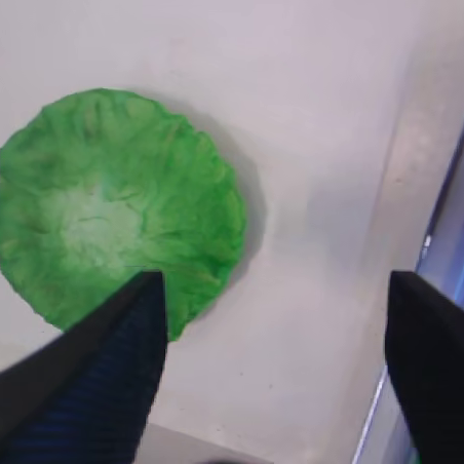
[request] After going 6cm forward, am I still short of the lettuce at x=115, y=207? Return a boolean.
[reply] True
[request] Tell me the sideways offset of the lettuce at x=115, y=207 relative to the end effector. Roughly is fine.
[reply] Left: 3in
